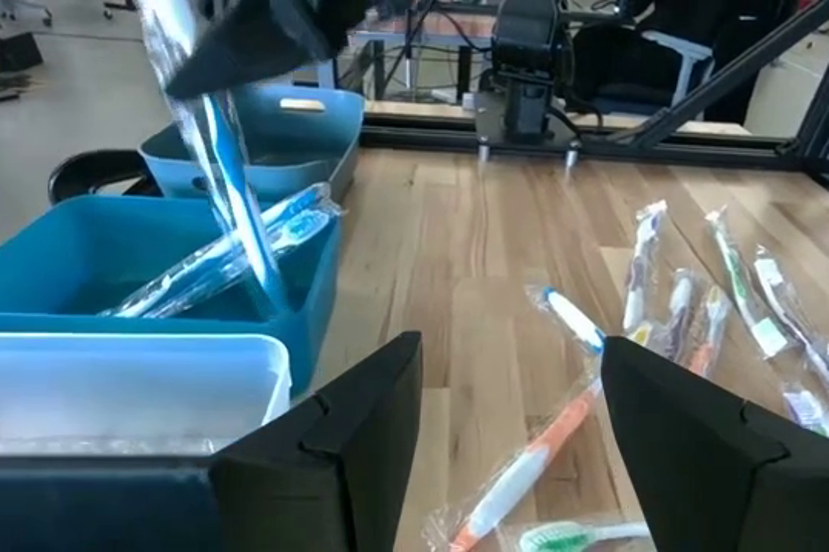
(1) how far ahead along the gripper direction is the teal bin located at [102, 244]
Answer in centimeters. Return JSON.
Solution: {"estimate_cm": 24.0}
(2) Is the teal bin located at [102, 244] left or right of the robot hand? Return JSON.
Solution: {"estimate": "left"}
